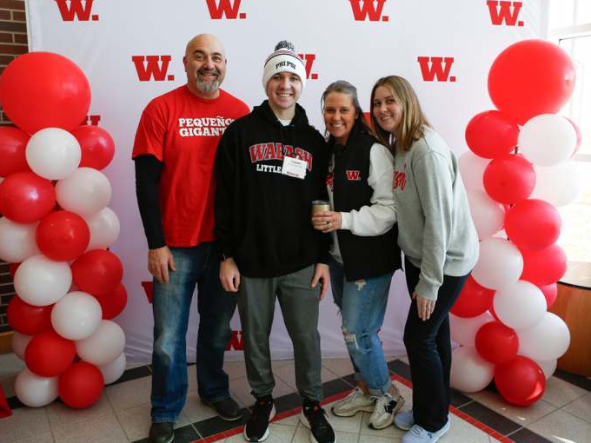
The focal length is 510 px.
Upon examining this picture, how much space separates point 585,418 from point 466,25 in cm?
216

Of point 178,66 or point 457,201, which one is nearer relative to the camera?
point 457,201

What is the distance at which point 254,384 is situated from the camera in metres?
2.18

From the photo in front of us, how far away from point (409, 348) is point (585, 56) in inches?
107

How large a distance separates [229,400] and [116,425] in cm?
52

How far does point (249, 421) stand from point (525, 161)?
5.60 feet

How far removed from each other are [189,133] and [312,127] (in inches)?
19.8

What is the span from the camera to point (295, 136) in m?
2.02

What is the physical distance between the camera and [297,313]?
2093mm

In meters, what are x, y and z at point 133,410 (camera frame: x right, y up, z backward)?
(-0.78, -0.92, -2.50)

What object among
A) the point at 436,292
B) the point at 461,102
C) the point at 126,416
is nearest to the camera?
the point at 436,292

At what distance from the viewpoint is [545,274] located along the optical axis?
240cm

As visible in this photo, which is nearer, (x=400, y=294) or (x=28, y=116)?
(x=28, y=116)

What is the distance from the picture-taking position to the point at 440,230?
6.01 feet

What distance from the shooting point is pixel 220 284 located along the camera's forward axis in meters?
2.30

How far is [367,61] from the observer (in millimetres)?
2872

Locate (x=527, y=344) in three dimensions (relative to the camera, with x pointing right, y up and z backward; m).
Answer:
(1.13, -0.60, -2.45)

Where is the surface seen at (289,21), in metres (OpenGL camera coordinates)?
(-0.03, 1.10, -2.82)

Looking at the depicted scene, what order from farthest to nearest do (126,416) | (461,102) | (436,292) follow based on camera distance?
(461,102)
(126,416)
(436,292)

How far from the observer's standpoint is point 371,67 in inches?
113

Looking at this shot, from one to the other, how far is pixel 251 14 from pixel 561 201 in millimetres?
1874

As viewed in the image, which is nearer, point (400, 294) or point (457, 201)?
point (457, 201)

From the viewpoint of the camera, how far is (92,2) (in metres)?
2.74
